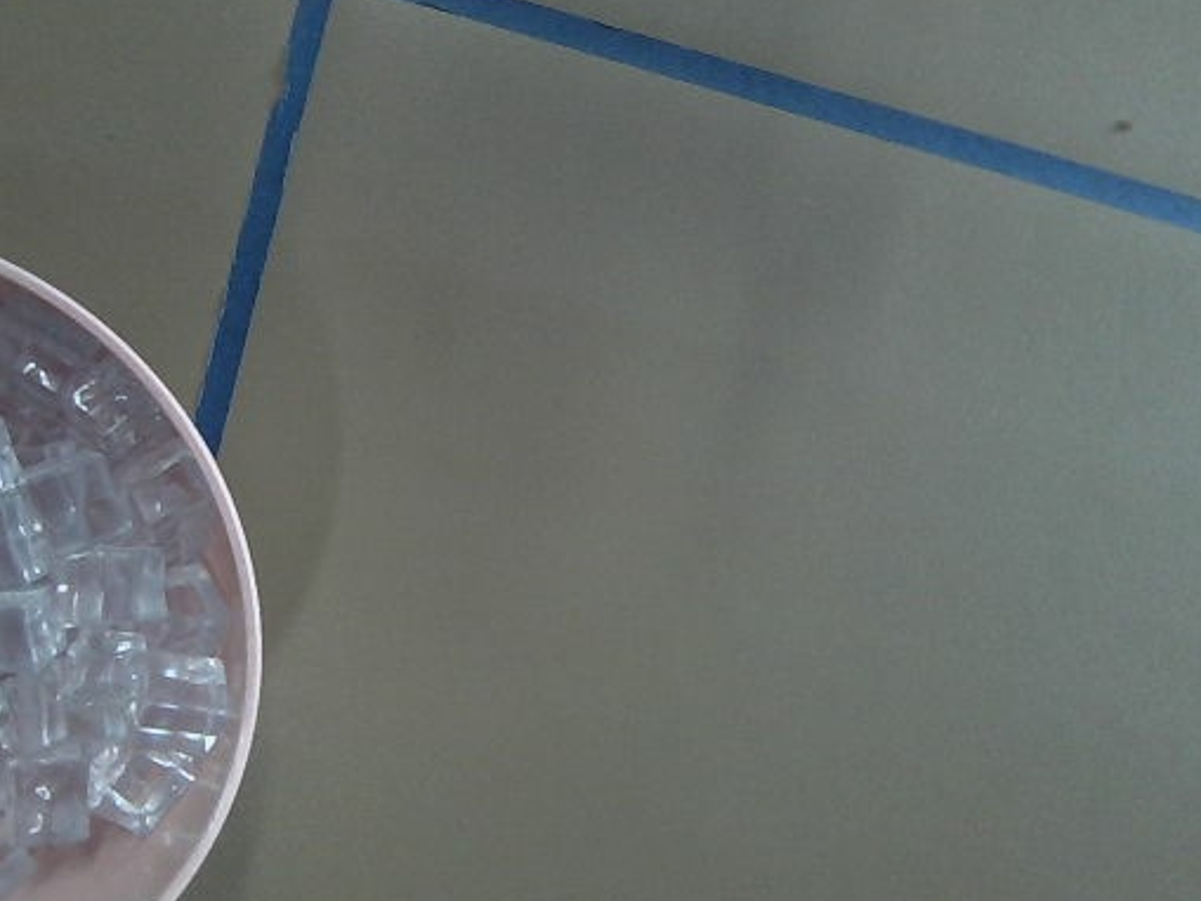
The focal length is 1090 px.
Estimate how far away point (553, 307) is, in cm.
35.2
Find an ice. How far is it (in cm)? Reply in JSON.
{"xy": [109, 586], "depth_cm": 29.5}
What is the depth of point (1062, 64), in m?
0.351
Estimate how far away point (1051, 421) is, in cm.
36.2
